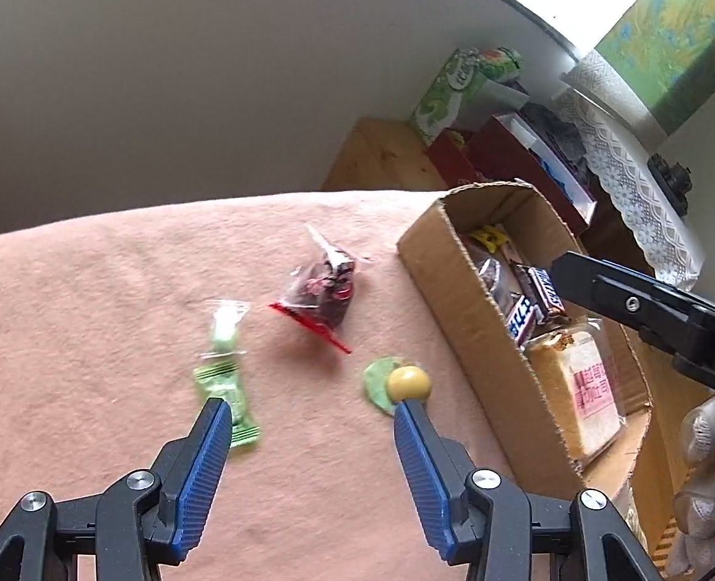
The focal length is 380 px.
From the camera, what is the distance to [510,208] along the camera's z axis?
0.363m

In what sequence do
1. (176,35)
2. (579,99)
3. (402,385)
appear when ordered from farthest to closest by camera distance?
(579,99), (176,35), (402,385)

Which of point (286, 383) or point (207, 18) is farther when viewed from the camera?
point (207, 18)

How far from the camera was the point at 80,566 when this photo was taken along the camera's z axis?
11.4 cm

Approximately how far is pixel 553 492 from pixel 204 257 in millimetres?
290

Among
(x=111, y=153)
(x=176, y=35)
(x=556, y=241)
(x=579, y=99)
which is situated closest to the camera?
(x=556, y=241)

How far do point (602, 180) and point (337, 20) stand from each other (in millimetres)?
906

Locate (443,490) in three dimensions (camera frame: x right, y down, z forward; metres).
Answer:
(0.020, 0.043, 0.074)

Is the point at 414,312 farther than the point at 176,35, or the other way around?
the point at 176,35

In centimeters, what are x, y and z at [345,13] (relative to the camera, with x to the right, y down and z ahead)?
(-0.5, -49.7, 55.2)

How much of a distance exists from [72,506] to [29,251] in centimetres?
19.8

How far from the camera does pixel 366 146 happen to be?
843 mm

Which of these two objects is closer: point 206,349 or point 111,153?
point 206,349

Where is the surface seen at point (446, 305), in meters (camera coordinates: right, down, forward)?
(0.064, 0.010, 0.270)

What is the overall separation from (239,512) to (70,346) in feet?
0.433

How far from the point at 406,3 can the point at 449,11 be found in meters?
0.111

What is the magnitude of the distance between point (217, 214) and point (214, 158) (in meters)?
0.595

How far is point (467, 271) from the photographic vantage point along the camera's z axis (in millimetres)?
241

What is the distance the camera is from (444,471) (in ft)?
0.264

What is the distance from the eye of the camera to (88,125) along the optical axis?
0.501m

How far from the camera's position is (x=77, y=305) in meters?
0.176

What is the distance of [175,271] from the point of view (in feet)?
0.705

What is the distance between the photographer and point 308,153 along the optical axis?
0.875 m
